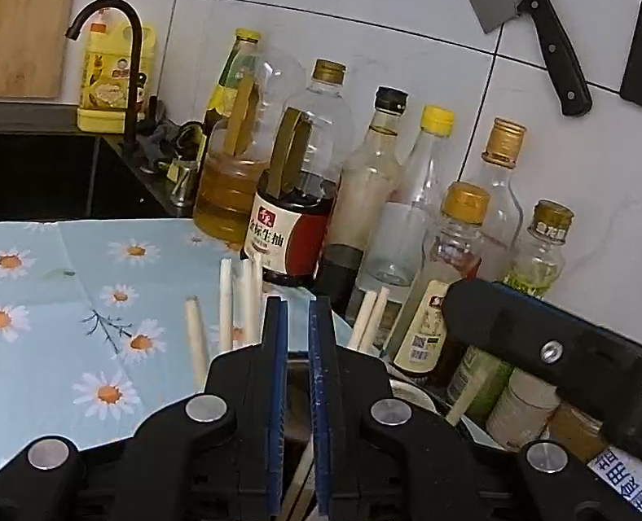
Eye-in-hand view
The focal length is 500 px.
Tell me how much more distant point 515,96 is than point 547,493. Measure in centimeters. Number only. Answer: 36.4
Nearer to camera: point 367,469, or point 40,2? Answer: point 367,469
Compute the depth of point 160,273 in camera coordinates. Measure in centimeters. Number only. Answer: 53.9
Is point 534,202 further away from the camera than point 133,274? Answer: no
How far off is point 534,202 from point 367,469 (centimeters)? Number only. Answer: 40.8
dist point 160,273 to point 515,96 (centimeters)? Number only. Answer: 41.2
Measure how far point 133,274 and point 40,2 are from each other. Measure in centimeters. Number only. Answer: 65.1
